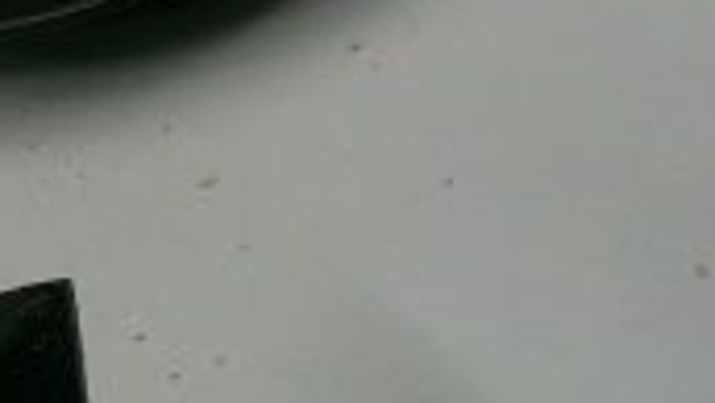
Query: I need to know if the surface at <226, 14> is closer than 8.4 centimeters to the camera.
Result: no
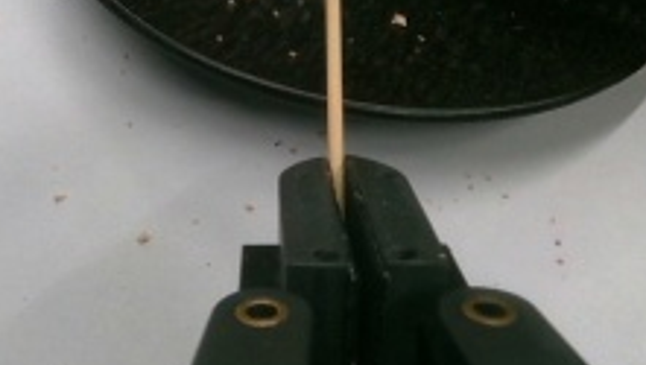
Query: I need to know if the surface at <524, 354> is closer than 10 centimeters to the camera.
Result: yes
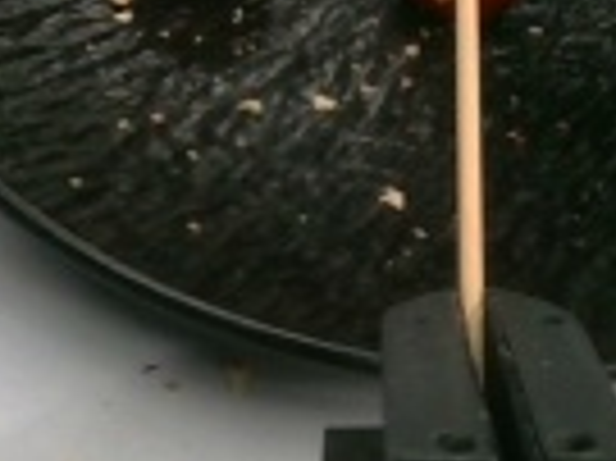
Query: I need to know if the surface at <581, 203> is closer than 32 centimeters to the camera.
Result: yes
